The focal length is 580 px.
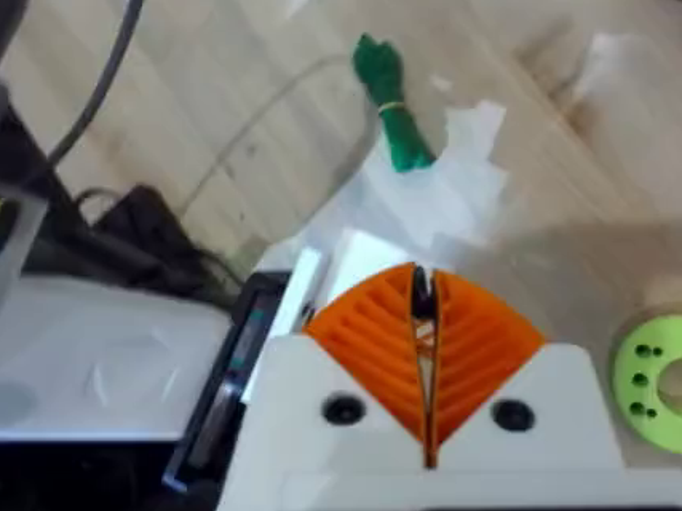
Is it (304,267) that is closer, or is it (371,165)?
(304,267)

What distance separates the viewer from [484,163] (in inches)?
16.00

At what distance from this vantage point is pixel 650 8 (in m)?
0.363

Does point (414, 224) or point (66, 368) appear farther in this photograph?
point (414, 224)

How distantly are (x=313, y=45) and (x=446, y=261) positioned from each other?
194mm

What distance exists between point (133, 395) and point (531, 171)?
0.941 feet

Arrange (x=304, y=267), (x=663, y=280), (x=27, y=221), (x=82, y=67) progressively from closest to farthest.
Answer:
(x=27, y=221) → (x=304, y=267) → (x=663, y=280) → (x=82, y=67)

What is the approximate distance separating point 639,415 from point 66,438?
32.3cm

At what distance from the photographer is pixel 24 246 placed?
0.656 ft

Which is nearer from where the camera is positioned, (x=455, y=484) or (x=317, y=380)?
(x=455, y=484)

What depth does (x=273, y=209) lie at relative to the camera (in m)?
0.466

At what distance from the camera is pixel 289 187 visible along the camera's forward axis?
46.1 centimetres

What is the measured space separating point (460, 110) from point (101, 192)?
30.8cm

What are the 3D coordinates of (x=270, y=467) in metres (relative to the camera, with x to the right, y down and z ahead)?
(-0.014, 0.043, 0.121)

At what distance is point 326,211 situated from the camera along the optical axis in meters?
0.450

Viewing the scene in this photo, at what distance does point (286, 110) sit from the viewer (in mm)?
459

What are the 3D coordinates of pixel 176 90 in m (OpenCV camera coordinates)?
(-0.132, -0.135, 0.493)

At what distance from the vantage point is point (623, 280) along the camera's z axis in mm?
376

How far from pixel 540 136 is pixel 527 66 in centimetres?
5.0

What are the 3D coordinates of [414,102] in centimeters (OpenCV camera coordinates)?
(5.4, -11.2, 42.3)

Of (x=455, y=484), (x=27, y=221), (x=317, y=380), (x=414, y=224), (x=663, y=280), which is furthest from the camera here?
(x=414, y=224)

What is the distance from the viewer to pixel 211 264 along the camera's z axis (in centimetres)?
48.7

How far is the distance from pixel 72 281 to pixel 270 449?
13.3 centimetres
